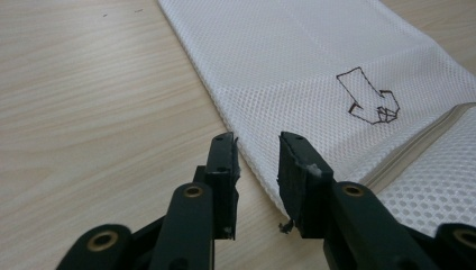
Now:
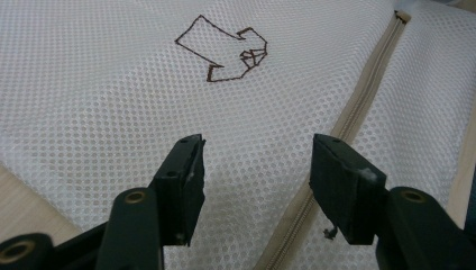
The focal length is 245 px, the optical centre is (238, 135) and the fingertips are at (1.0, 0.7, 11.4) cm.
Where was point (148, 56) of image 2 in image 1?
[315, 77]
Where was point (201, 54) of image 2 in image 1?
[350, 93]
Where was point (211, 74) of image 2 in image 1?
[352, 109]
